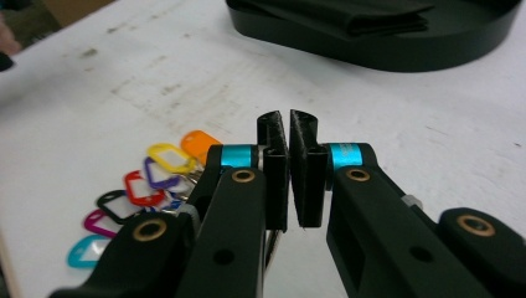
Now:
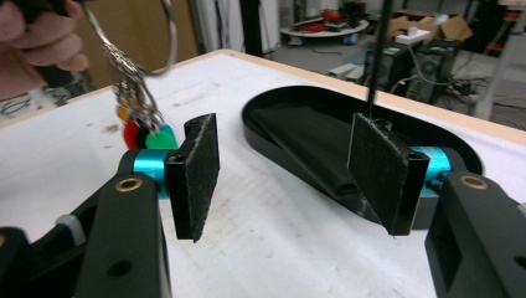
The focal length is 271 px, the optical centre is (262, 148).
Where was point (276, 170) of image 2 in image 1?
[274, 49]
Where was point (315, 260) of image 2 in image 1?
[333, 118]
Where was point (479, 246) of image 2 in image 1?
on the gripper
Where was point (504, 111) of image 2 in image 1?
out of view
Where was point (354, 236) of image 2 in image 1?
[373, 89]
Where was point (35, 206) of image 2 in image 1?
[25, 134]
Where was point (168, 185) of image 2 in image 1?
on the gripper
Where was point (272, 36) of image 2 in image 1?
out of view
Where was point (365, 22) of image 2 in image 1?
out of view
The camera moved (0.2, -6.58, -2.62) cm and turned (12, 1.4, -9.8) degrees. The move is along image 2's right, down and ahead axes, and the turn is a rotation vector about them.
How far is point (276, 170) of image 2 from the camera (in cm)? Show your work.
Match in image 1: (274, 49)
Lens distortion: small
Without the rotation = (274, 49) rotated by (-12, -1.4, 9.8) degrees = (278, 112)
Disparity in y = 112 - 170 = -58 px
Pixels from centre = 112 - 148 = -36 px
Depth = (focal length × move down - pixels from centre × move ahead) / disparity = (271 × (-6.58) - (-36) × (-2.62)) / (-58) = (-1783.18 - 94.32) / (-58) = -1877.5 / (-58) = 32.4 cm
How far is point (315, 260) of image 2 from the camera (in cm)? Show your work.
Match in image 1: (333, 118)
Lens distortion: small
Without the rotation = (333, 118) rotated by (-12, -1.4, 9.8) degrees = (325, 187)
Disparity in y = 187 - 260 = -73 px
Pixels from centre = 187 - 148 = 39 px
Depth = (focal length × move down - pixels from centre × move ahead) / disparity = (271 × (-6.58) - 39 × (-2.62)) / (-73) = (-1783.18 - (-102.18)) / (-73) = -1681 / (-73) = 23.0 cm
